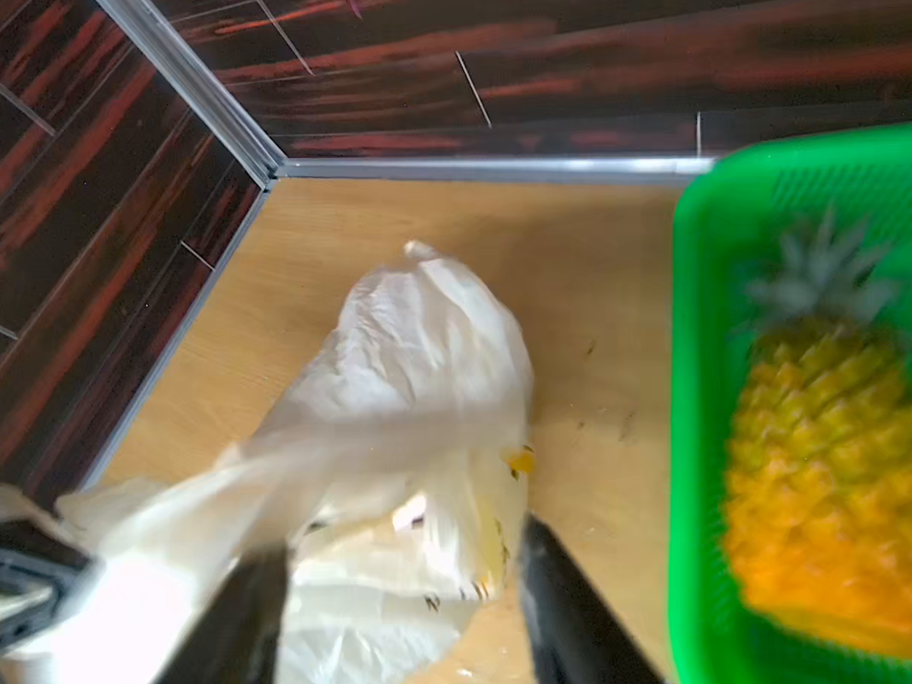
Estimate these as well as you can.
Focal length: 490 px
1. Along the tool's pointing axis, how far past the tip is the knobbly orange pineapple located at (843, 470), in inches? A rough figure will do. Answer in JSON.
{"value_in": 5}
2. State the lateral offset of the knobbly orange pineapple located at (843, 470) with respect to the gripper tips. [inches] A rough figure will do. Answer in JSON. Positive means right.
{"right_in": 9}
